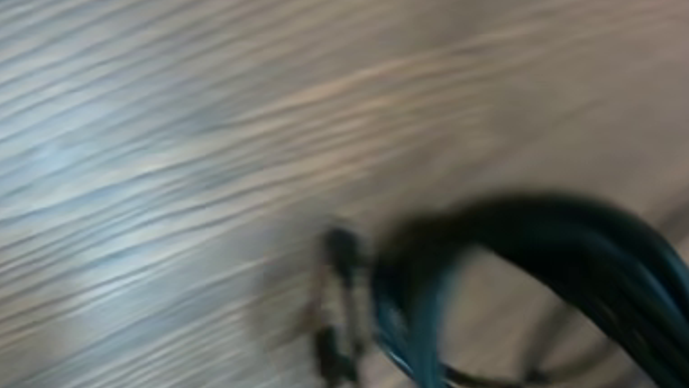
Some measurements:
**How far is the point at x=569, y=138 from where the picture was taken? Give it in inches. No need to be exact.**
~16 in

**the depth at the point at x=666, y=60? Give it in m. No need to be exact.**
~0.47 m

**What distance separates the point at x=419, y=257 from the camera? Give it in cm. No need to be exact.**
~34 cm

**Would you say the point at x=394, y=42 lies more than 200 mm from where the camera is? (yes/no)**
yes

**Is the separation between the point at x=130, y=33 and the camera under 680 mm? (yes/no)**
yes

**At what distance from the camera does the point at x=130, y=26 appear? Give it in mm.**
~278 mm

